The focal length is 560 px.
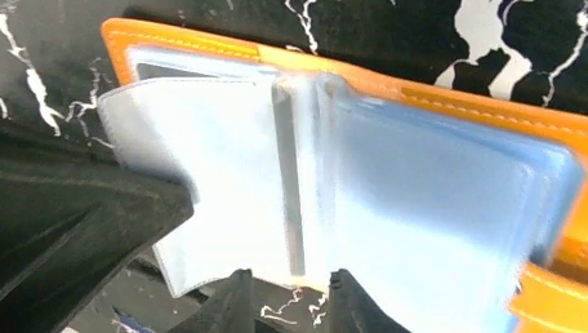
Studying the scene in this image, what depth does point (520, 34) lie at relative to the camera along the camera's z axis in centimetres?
12.7

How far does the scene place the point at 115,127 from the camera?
0.590 ft

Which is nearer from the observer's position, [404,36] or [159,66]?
[404,36]

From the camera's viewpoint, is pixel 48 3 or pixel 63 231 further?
pixel 48 3

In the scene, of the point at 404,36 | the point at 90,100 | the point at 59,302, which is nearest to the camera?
the point at 404,36

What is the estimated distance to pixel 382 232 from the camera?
17.5cm

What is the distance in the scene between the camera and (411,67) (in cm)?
14.5

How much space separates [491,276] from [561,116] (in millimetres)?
51

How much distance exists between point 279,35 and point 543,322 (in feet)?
0.355

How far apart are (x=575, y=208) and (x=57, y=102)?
0.198 m

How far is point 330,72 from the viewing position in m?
0.156

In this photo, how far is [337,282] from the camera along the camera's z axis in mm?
130

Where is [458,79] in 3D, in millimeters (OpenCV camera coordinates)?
(41, -22, 141)

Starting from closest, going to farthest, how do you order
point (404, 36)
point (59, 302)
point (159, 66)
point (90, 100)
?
1. point (404, 36)
2. point (59, 302)
3. point (159, 66)
4. point (90, 100)

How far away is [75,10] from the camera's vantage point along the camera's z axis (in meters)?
0.193

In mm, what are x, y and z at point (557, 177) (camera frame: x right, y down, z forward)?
(65, 3, 136)

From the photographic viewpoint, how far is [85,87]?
218 mm

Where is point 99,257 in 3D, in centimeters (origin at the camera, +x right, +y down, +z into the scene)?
(-5.9, 2.8, 16.9)

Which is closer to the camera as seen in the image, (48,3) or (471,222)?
(471,222)

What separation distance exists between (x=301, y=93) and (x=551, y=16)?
0.068 metres

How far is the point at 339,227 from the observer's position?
185mm

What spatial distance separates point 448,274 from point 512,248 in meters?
0.024
